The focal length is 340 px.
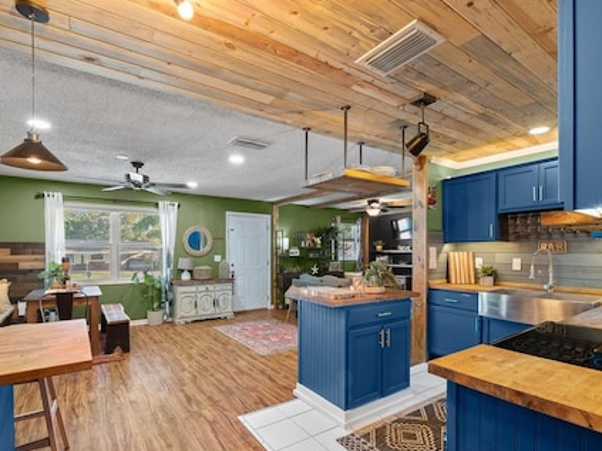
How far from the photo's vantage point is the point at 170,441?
7.50 feet

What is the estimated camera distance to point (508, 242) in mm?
3963

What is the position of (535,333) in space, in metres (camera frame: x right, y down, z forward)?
(1.15, 0.54, 1.63)

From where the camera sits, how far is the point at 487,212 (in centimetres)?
391

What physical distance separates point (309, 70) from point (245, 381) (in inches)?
113

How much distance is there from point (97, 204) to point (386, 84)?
542cm

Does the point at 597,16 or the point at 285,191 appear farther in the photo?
the point at 285,191

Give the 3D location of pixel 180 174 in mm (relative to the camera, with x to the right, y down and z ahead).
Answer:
(-1791, -732, 5118)

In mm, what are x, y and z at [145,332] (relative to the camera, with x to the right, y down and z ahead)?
(-2540, 1772, 5481)

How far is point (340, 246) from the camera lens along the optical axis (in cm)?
860

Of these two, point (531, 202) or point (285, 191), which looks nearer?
point (531, 202)

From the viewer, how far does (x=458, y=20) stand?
1.75 m

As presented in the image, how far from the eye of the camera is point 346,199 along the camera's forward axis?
682 centimetres

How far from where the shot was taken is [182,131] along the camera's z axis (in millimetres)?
3357

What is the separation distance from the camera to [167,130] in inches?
130

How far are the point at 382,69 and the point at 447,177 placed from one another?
2649 mm

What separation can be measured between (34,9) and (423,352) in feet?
13.7

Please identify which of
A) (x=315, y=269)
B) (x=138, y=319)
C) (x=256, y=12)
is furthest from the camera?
(x=315, y=269)

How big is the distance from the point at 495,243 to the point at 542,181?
0.90 m

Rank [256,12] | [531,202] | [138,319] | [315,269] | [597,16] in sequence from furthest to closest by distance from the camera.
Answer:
[315,269], [138,319], [531,202], [256,12], [597,16]

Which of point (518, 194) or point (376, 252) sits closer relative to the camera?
point (518, 194)

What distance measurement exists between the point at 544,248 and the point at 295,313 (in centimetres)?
435

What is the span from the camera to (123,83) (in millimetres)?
2449
